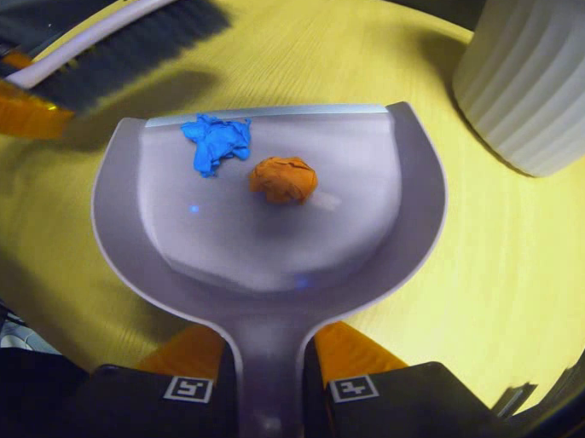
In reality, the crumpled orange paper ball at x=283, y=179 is 3.8 centimetres wide.
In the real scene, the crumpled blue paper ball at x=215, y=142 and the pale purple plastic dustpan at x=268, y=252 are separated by 8.1 centimetres, point to point.
